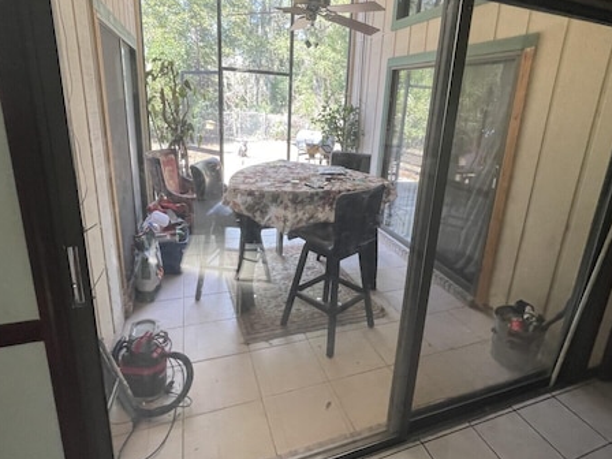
Could you estimate how far point (x=11, y=150) is from the camera?

The depth is 4.1 feet.

Identify the one closer to the camera: point (x=66, y=388) or the glass door panel at (x=406, y=144).

I'd say point (x=66, y=388).

Work out how far the bucket is from the camera's viewpoint.

The depth is 8.4 feet.

How far is point (x=53, y=327) from where the picture was taken?

I'd estimate 4.6 feet.

